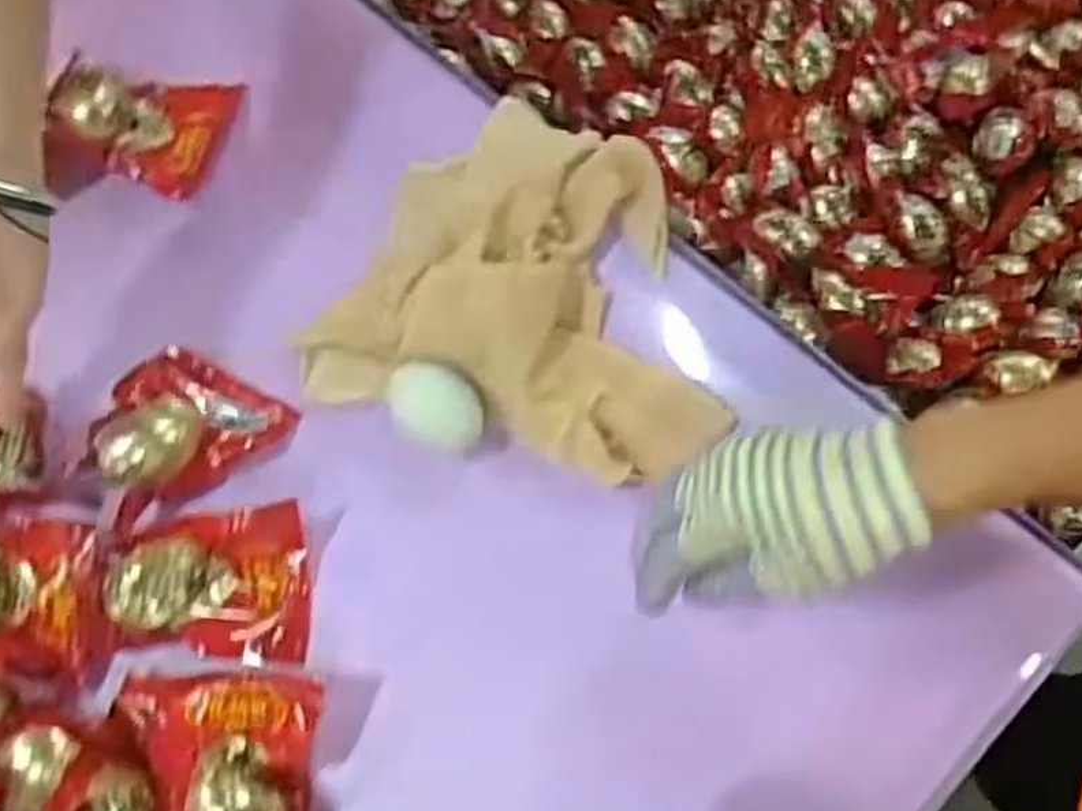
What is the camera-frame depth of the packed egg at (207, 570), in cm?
57.2
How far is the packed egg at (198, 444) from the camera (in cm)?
60.3
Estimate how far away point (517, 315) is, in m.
0.578
